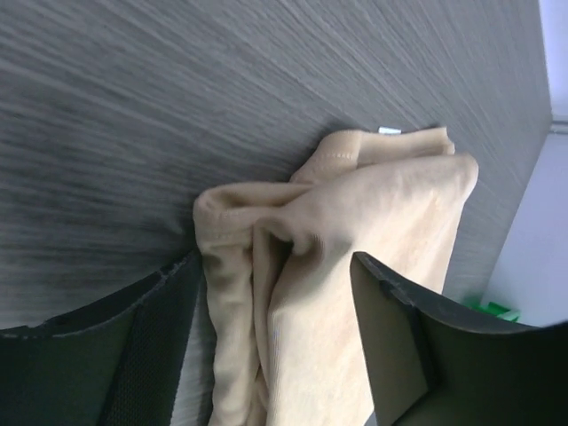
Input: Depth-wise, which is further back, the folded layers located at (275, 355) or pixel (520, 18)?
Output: pixel (520, 18)
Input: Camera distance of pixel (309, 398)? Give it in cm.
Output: roughly 18.0 centimeters
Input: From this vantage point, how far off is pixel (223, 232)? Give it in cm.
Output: roughly 13.6 centimeters
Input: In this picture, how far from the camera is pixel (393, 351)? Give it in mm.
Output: roughly 94 millimeters
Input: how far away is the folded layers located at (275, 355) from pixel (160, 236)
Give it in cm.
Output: roughly 7.0 centimeters
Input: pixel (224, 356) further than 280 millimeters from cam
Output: nope
